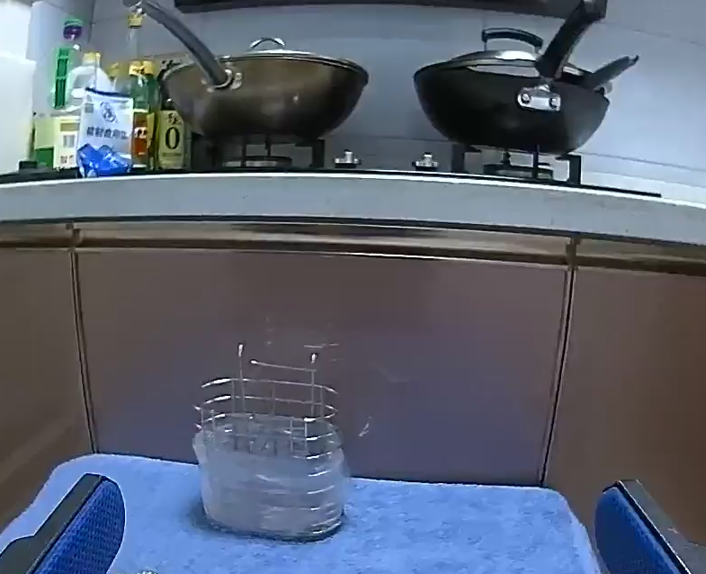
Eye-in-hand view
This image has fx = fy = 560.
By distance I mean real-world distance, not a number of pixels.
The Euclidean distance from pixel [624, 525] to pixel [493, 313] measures 49.1 centimeters.
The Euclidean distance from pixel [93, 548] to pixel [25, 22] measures 96.2 centimeters.
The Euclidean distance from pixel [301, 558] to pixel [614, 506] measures 43.4 centimeters.
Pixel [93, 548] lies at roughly 9.3 centimeters from the camera.
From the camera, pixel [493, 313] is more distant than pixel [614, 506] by 47.6 centimeters.
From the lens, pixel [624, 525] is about 9.0 centimeters away.
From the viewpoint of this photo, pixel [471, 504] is 55.4 centimeters away.
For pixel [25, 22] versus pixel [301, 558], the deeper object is pixel [25, 22].
